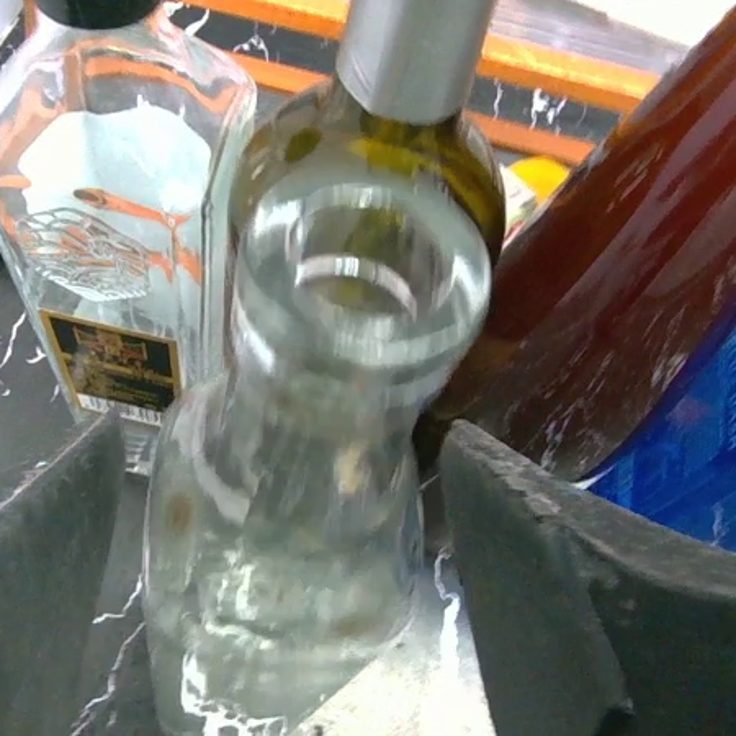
the wine bottle at pixel [630, 277] less than 70 mm from the end effector fingertips
Answer: nope
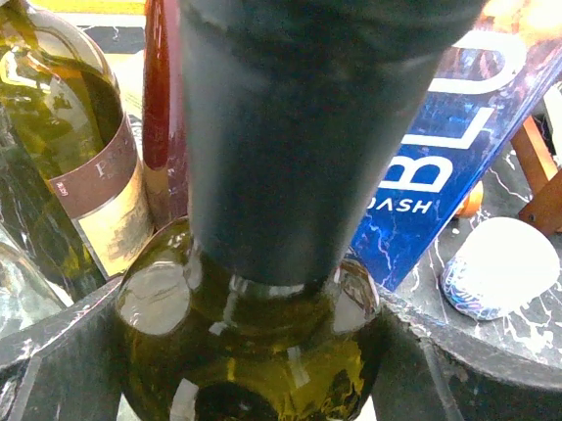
the dark bottle at pixel [163, 129] less than 30 mm from the end effector fingertips
Answer: nope
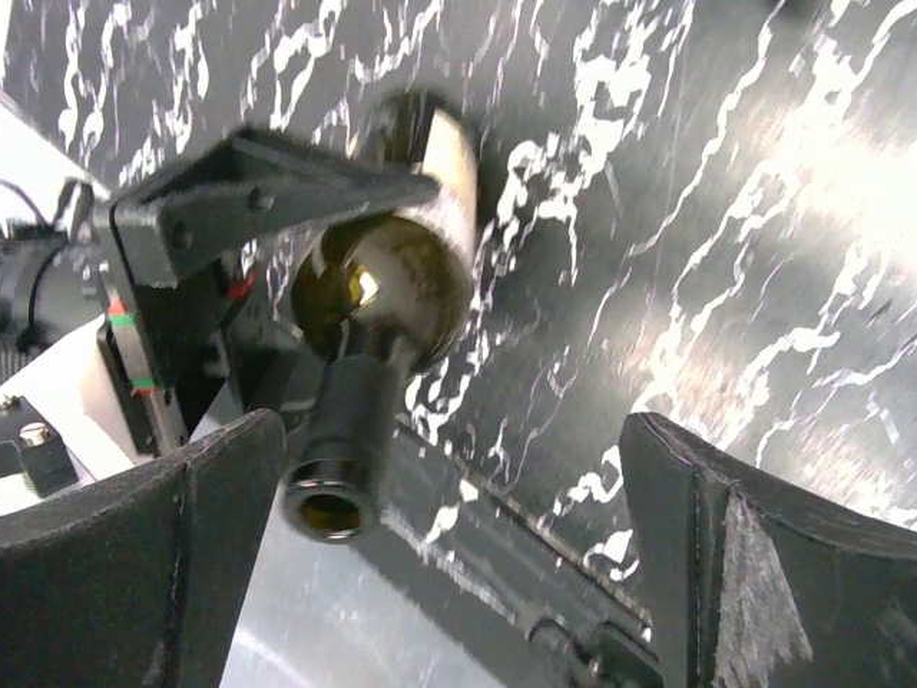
the bottle less than 40 mm from the end effector fingertips
Answer: nope
